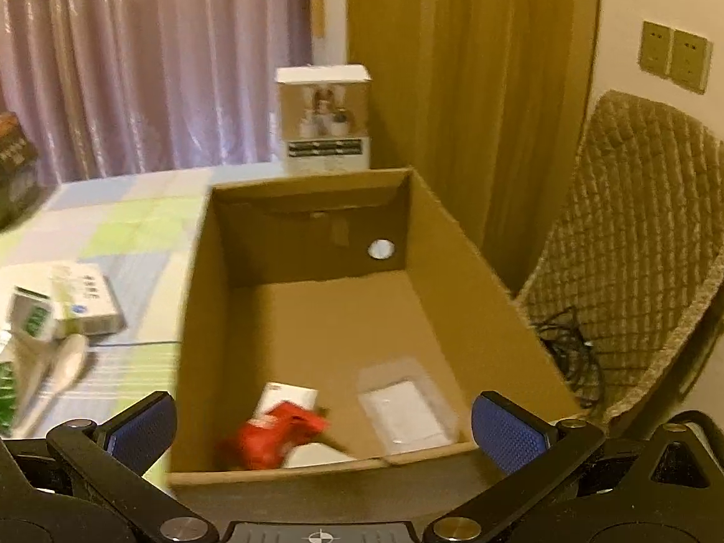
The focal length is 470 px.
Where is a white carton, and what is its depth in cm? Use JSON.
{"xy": [325, 121], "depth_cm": 63.3}
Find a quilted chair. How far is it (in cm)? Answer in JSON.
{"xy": [652, 251], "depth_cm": 57.6}
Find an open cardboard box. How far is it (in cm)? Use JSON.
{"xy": [452, 289], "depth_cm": 38.6}
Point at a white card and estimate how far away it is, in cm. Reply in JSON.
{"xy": [290, 393], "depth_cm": 35.8}
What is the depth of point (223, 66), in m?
1.452
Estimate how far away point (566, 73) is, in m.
0.751
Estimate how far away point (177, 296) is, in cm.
51.8
